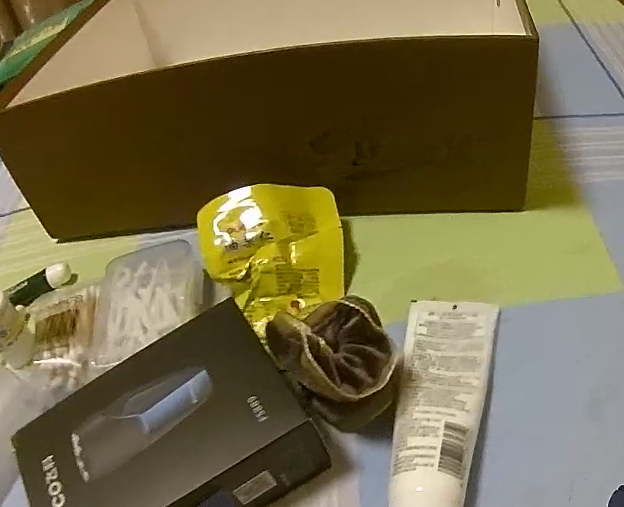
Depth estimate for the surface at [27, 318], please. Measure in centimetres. ~34.9cm
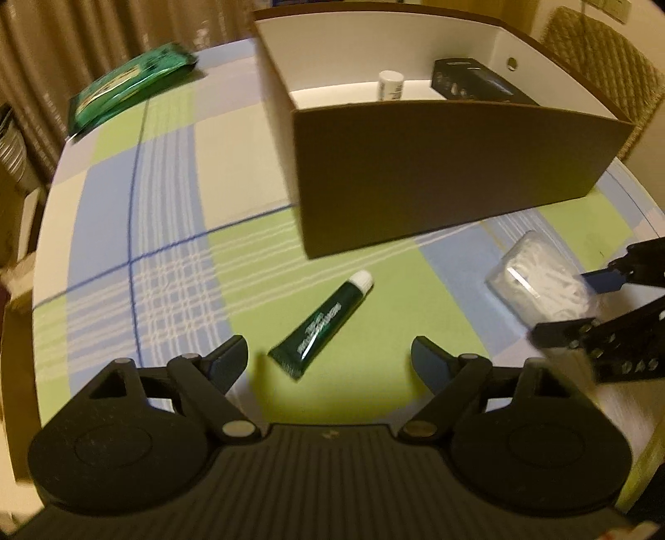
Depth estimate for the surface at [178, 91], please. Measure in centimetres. ~36.0cm
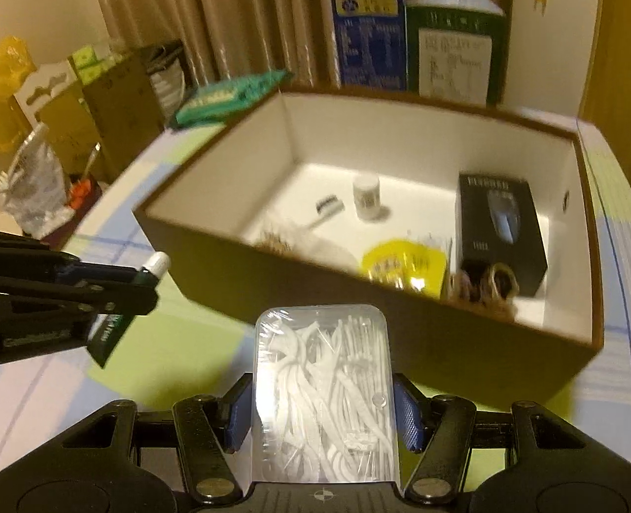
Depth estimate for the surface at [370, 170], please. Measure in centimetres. ~44.6cm
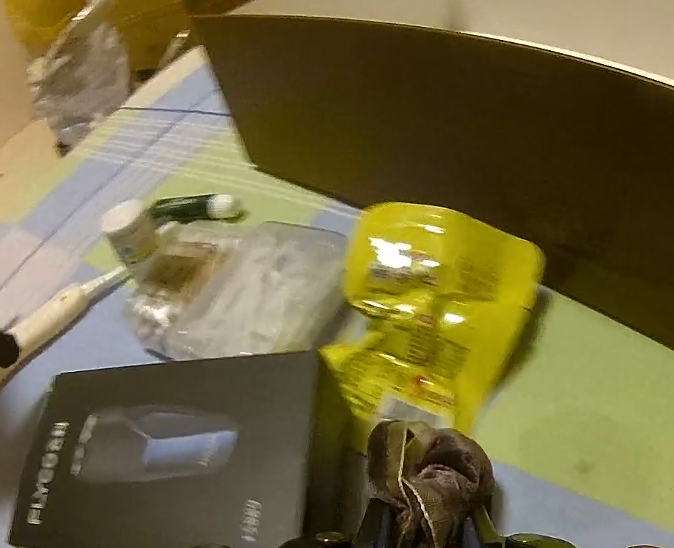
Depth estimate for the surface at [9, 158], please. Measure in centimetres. ~136.2cm
